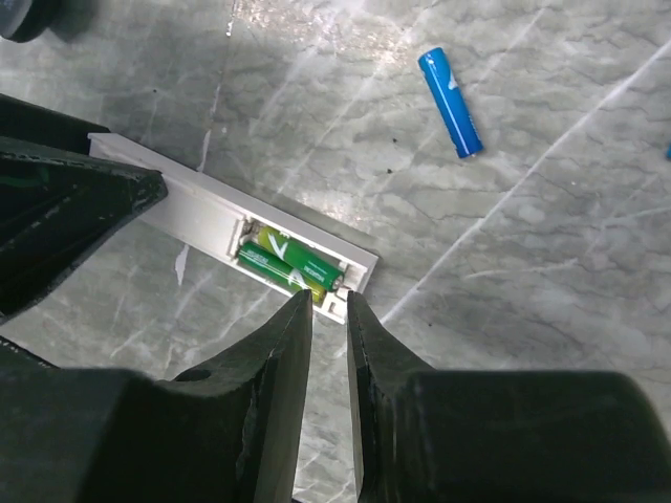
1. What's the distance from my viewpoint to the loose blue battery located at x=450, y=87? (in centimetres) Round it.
About 16 centimetres from the camera.
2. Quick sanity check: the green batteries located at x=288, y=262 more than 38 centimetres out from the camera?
no
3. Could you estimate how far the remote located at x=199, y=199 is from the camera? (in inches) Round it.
Depth: 7 inches.
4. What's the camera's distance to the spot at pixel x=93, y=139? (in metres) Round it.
0.20 metres or so.
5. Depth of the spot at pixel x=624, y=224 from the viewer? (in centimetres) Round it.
Approximately 16 centimetres.
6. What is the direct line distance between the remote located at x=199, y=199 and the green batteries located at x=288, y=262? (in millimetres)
The distance is about 51 millimetres.
